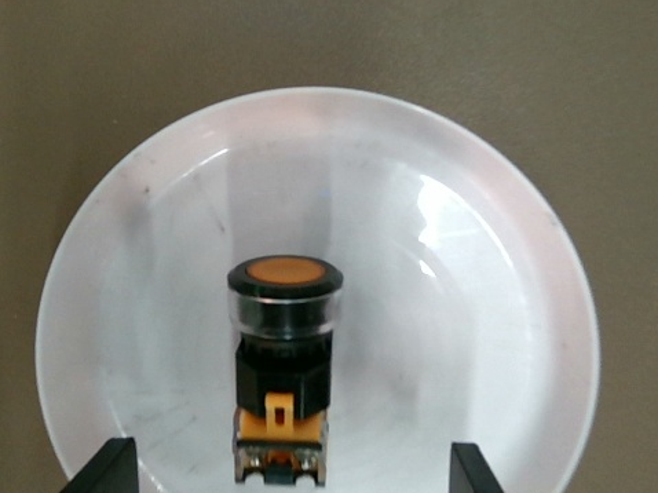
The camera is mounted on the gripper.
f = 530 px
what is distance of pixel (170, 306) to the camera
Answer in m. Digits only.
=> 0.189
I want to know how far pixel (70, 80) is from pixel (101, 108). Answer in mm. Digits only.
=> 13
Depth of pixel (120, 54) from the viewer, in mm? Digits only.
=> 179
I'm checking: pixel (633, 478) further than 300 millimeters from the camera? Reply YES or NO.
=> NO
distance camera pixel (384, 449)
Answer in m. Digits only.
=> 0.195
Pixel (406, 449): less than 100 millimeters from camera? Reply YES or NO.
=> NO
